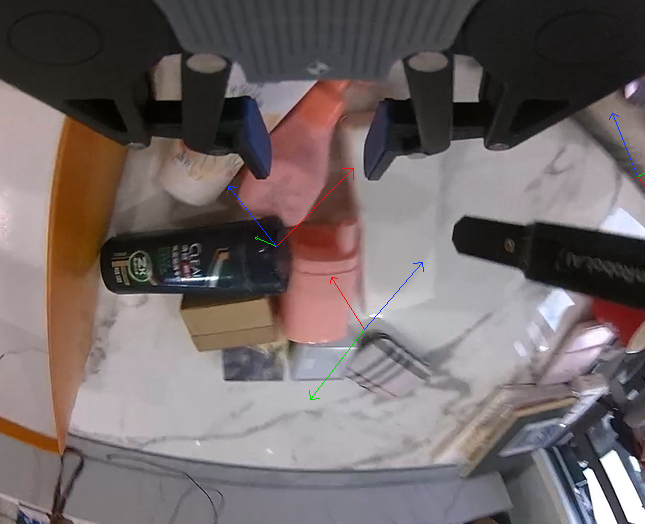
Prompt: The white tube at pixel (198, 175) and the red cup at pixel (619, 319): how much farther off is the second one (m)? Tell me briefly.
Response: That's about 0.13 meters.

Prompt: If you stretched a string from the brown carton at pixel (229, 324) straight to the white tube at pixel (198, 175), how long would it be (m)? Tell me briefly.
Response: My estimate is 0.10 meters.

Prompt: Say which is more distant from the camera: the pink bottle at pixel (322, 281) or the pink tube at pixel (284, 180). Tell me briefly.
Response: The pink bottle is further.

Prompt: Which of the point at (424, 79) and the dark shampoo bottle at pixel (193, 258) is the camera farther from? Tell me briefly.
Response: It would be the dark shampoo bottle at pixel (193, 258).

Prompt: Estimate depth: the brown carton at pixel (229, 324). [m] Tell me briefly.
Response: It's 0.25 meters away.

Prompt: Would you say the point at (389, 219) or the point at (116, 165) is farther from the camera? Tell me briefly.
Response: The point at (389, 219).

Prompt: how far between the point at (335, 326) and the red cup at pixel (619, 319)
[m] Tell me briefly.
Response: Looks like 0.35 meters.

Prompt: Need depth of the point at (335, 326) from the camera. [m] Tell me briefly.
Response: It's roughly 0.28 meters from the lens.

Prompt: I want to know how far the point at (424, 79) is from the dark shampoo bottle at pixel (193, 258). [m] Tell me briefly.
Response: I get 0.19 meters.

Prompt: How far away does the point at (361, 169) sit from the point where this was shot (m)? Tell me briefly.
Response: It's roughly 0.23 meters from the lens.

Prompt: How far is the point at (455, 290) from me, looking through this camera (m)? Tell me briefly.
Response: Depth: 0.35 meters.

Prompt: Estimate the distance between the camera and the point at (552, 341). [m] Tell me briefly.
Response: 0.45 meters, roughly.

